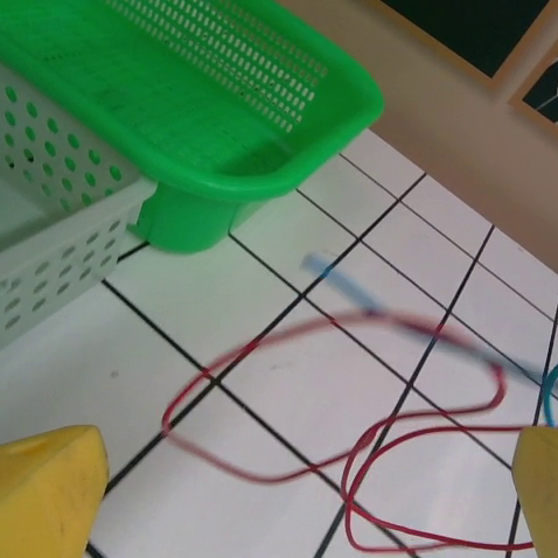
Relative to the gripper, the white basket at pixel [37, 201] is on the left.
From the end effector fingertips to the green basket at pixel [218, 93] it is 426 mm.
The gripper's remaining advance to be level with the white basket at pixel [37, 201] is 207 mm.
